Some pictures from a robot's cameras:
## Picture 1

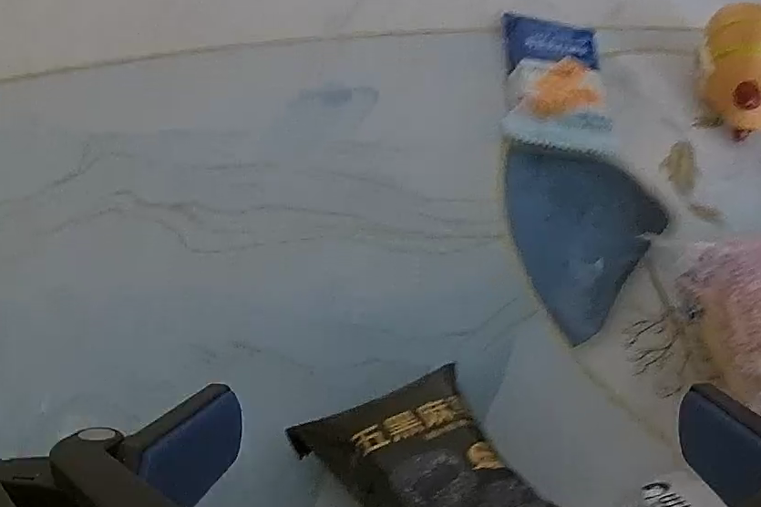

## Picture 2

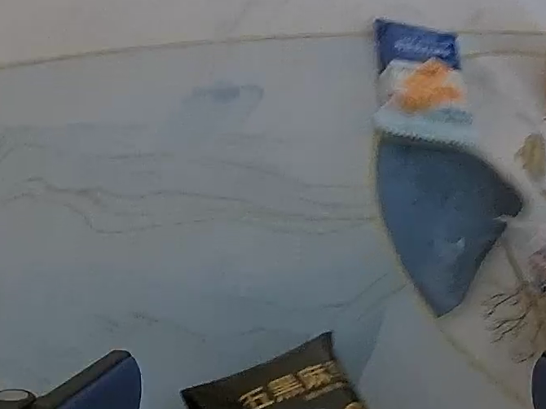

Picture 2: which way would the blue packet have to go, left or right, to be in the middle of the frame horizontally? Left
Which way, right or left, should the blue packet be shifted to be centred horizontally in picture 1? Left
